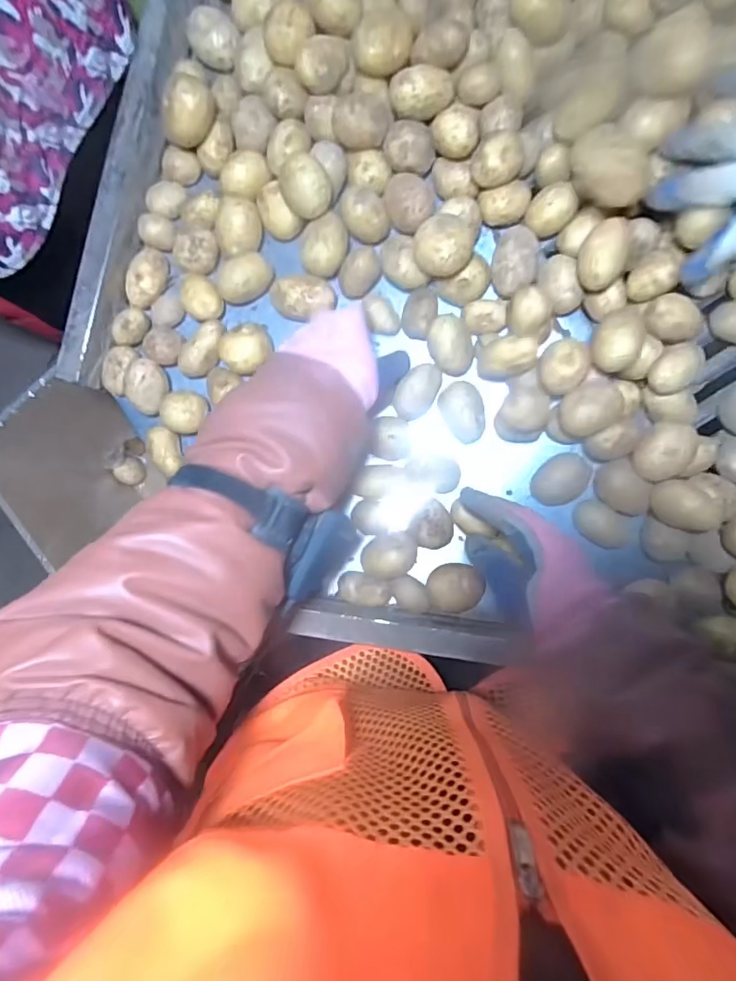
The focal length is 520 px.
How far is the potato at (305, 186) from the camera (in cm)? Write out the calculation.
Edges: (290, 157), (320, 217)
Real size ~ 6.0 cm
Apparent size = sqrt((320 - 290)**2 + (217 - 157)**2) = 67 px
Distance = focal length * real size / apparent size = 520 * 6.0 / 67 = 46.6 cm
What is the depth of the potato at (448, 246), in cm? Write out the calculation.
Edges: (444, 213), (444, 279)
Real size ~ 5.7 cm
Apparent size = 279 - 213 = 66 px
Distance = focal length * real size / apparent size = 520 * 5.7 / 66 = 44.9 cm
